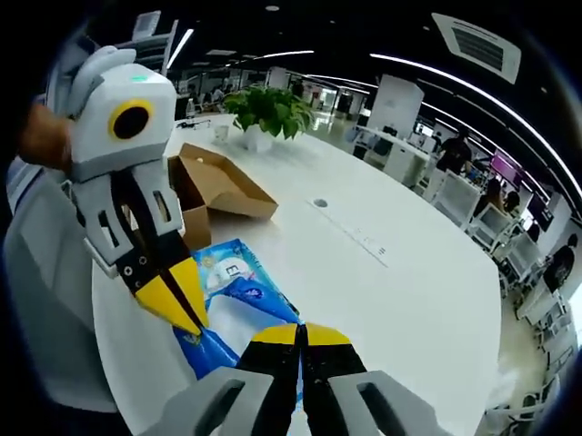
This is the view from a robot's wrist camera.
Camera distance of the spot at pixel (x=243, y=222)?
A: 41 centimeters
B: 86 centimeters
A
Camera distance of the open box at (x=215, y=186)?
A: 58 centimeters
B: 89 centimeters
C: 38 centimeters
C
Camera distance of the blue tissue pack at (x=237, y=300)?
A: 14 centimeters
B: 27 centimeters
A
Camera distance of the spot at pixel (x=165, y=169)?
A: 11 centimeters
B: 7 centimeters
A
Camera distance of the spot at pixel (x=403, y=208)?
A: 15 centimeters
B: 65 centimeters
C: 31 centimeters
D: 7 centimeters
B
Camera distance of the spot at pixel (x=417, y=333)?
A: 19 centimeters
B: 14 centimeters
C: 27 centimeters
C
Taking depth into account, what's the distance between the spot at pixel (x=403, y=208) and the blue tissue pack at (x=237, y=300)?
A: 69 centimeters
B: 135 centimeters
A
